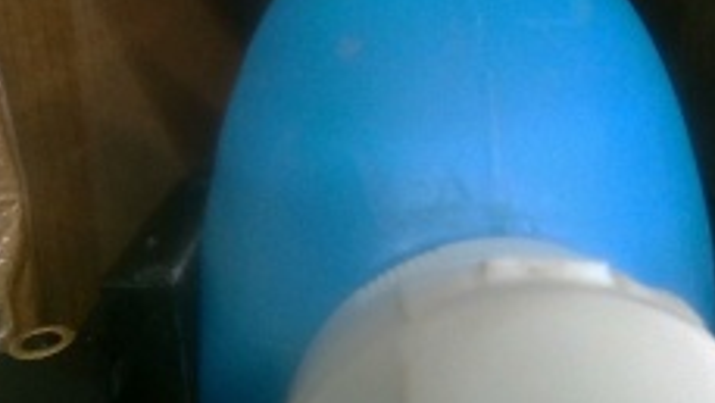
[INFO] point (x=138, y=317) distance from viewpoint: 7 cm
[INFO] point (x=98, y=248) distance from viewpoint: 8 cm
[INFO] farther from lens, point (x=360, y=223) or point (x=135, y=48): Point (x=135, y=48)
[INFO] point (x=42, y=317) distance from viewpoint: 7 cm
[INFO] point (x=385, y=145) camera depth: 7 cm
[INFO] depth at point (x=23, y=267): 8 cm
